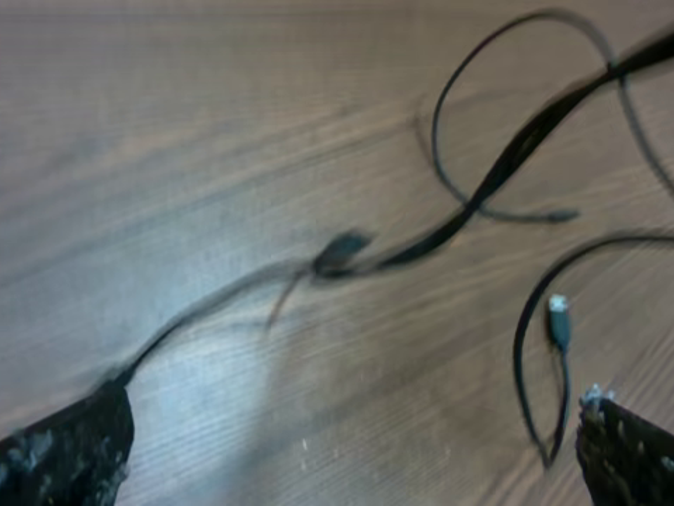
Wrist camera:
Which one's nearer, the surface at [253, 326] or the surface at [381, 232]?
It looks like the surface at [253, 326] is nearer.
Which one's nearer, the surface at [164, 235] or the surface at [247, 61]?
It looks like the surface at [164, 235] is nearer.
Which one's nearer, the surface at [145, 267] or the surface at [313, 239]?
It looks like the surface at [145, 267] is nearer.
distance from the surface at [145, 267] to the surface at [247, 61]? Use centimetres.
About 16.7 cm.
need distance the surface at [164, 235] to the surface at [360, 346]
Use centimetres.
It comes to 13.4 cm.
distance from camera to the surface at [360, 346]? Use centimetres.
28.9 cm.
